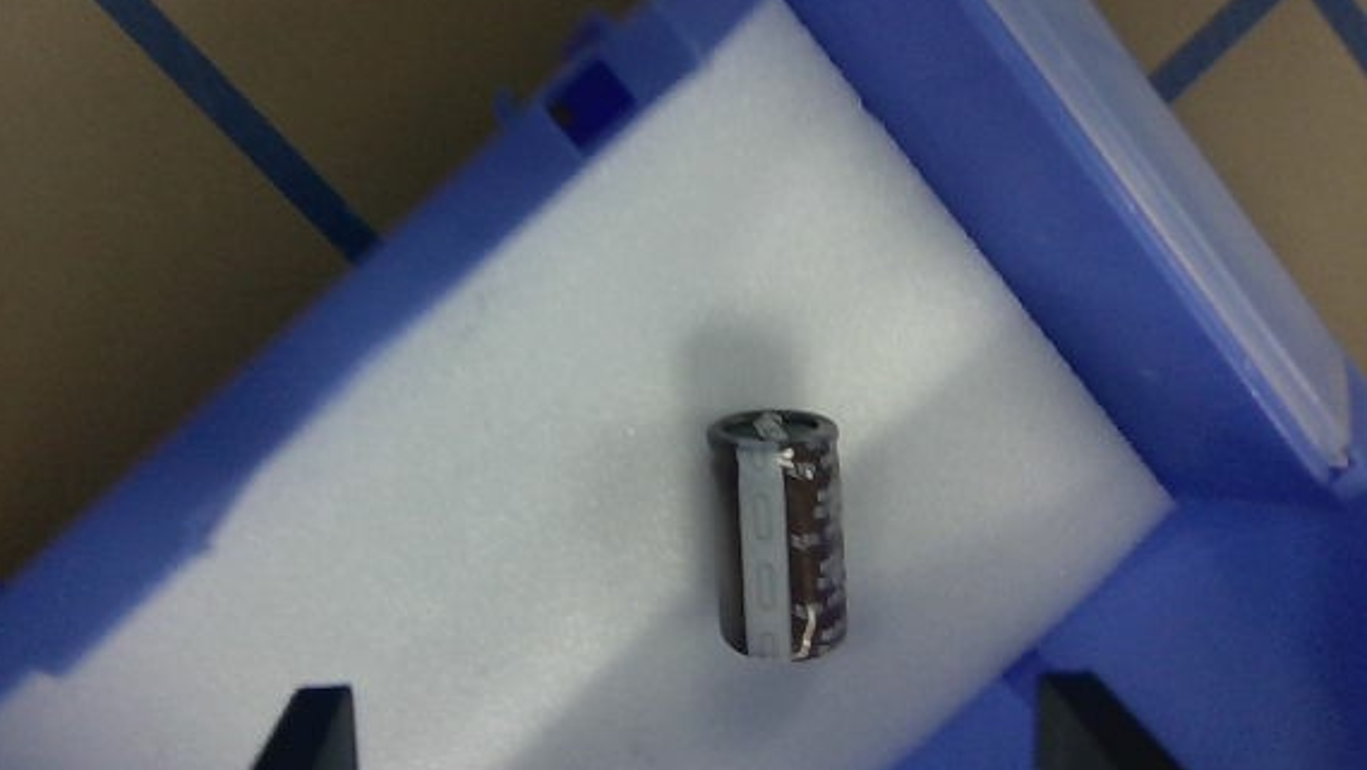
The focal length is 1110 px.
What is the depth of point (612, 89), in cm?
16.2
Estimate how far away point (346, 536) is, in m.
0.28
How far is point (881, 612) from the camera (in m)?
0.30
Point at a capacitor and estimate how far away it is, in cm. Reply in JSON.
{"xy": [773, 456], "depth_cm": 27.0}
